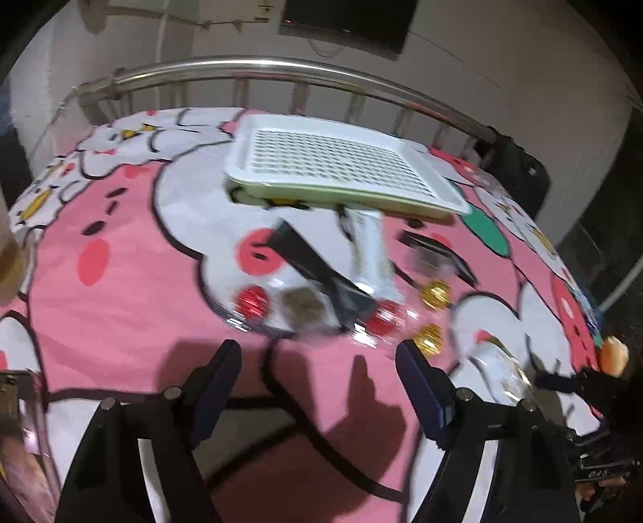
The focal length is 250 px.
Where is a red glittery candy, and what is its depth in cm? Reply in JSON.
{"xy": [253, 305], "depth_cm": 14.9}
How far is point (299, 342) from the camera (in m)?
0.157
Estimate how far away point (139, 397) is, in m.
0.105
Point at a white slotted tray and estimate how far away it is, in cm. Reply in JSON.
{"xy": [280, 157], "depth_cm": 30.0}
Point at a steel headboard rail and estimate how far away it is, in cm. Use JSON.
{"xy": [304, 73], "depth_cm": 39.4}
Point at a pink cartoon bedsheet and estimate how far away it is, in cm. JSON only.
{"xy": [132, 233], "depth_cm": 17.3}
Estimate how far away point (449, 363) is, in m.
0.171
